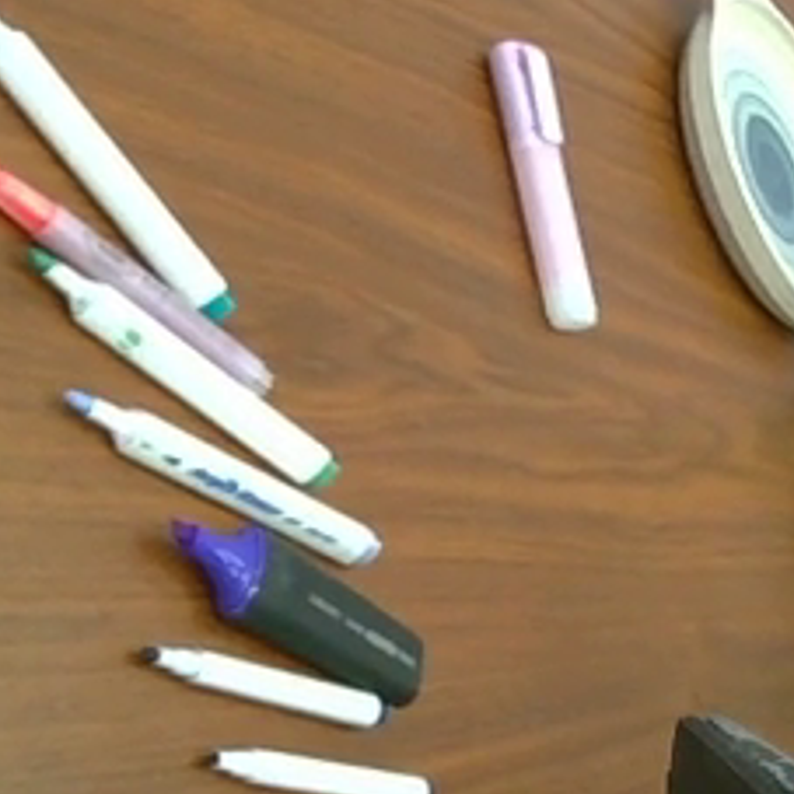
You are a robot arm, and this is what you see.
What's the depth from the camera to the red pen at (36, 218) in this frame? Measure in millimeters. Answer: 345mm.
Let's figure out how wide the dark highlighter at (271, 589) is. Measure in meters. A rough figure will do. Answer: 0.02m.
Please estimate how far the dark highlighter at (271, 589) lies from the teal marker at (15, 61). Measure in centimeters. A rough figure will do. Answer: 15cm.
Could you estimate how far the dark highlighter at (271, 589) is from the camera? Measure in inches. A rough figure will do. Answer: 14in.
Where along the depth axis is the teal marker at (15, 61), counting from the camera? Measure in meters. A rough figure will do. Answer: 0.35m.
